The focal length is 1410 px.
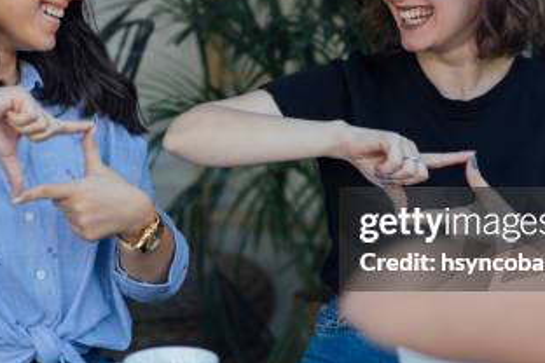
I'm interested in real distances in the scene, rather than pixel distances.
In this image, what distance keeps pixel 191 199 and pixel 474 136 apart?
128 centimetres

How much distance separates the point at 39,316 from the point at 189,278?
1767 mm

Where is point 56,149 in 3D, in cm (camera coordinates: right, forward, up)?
(-31, 204, 5)

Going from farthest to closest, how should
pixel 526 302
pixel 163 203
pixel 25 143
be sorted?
1. pixel 163 203
2. pixel 25 143
3. pixel 526 302

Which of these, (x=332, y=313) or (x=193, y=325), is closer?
(x=332, y=313)

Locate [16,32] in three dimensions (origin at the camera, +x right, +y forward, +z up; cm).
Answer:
(-37, 200, 21)

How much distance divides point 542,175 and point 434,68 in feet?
0.80

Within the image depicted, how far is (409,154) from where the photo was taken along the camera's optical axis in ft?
6.50

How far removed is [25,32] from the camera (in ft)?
6.56

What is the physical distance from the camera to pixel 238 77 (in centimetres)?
360

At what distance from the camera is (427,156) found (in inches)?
80.0

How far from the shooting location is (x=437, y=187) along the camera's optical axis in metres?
2.19

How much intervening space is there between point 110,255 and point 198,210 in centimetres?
133

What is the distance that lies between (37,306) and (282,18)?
146cm

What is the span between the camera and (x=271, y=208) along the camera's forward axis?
3.45 m

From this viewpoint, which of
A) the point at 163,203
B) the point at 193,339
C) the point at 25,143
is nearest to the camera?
the point at 25,143

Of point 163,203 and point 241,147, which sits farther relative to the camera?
point 163,203

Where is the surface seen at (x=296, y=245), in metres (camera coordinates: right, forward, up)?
(0.06, 3.52, -0.16)

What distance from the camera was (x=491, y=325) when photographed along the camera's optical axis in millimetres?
1100

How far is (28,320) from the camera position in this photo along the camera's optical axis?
76.8 inches

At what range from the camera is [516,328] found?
110 centimetres

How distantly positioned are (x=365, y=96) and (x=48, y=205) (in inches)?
21.8

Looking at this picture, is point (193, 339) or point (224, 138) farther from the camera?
point (193, 339)
